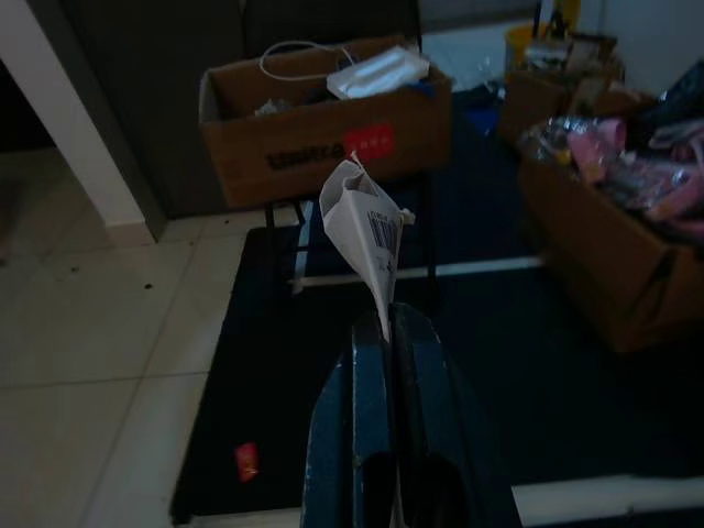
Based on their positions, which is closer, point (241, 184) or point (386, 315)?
point (386, 315)

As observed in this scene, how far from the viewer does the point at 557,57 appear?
4.640 feet

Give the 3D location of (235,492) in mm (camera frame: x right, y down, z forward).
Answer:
(-227, 454, 867)

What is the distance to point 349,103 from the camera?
0.811 metres

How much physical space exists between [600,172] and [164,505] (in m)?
1.109

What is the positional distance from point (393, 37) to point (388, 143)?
0.336 metres

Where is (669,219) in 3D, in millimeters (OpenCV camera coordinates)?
(574, -70, 811)

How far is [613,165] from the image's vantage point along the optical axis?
36.75 inches

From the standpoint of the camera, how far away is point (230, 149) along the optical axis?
824mm

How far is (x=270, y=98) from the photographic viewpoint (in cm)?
106.8

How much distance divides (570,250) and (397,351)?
1048 mm

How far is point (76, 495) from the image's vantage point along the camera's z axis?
93.8 centimetres

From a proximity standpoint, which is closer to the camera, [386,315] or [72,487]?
[386,315]

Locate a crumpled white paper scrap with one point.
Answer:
(363, 226)

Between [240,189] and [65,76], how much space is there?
2.498ft

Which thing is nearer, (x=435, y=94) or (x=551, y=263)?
(x=435, y=94)

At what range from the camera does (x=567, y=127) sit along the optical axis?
3.216 ft

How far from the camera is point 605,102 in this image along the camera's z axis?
1281 mm
